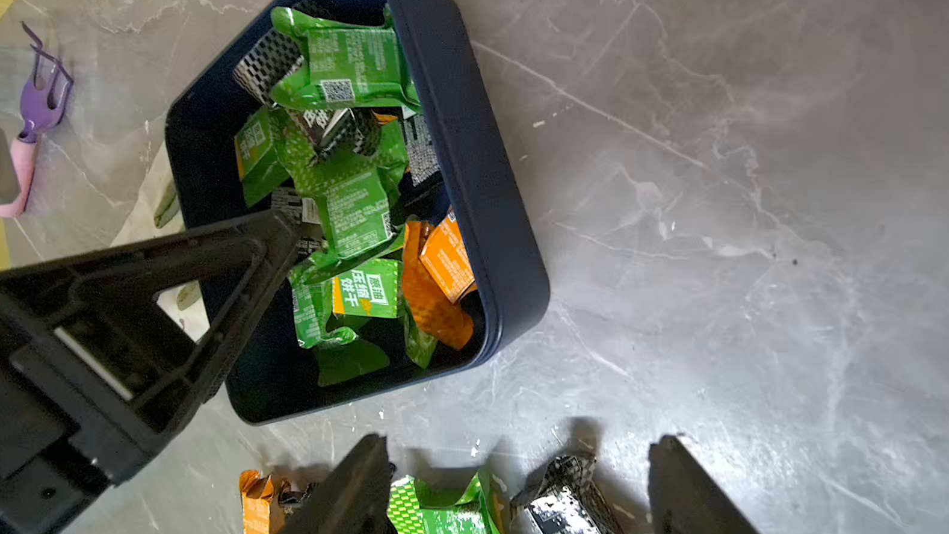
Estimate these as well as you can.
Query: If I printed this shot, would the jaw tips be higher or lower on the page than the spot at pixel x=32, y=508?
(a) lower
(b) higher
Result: (b) higher
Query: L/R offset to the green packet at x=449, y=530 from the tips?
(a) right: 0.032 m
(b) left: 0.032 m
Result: (b) left: 0.032 m
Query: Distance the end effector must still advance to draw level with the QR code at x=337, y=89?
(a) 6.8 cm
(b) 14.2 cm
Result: (b) 14.2 cm
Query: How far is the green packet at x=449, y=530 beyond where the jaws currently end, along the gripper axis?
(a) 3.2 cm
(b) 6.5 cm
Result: (b) 6.5 cm
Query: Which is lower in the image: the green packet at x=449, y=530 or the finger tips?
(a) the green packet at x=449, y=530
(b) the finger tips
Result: (a) the green packet at x=449, y=530
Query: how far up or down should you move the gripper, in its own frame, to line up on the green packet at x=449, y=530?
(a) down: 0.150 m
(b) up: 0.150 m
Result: (a) down: 0.150 m
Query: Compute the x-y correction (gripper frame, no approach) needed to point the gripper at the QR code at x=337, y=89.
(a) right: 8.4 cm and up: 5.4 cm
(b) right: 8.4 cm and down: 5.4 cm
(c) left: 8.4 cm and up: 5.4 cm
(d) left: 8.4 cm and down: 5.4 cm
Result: (c) left: 8.4 cm and up: 5.4 cm
